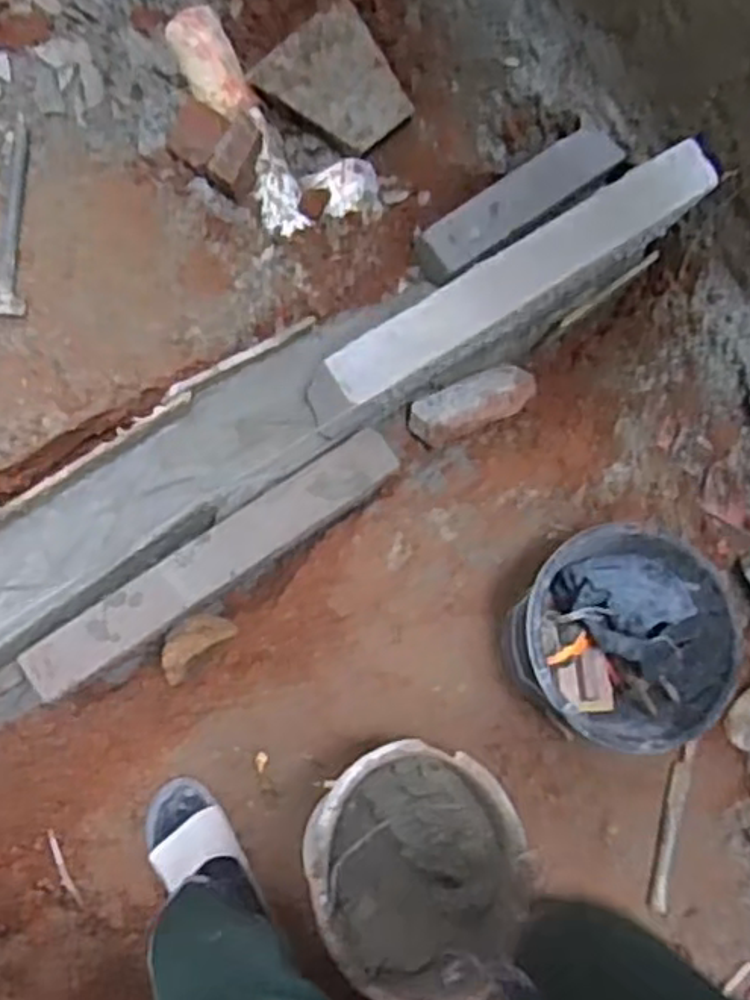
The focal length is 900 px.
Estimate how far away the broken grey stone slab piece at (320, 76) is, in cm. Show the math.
Edge pixels: (292, 31), (382, 140)
Actual size ~ 21.4 cm
Apparent size = sqrt((382 - 292)**2 + (140 - 31)**2) = 141 px
Depth = focal length * actual size / apparent size = 900 * 21.4 / 141 = 136.6 cm
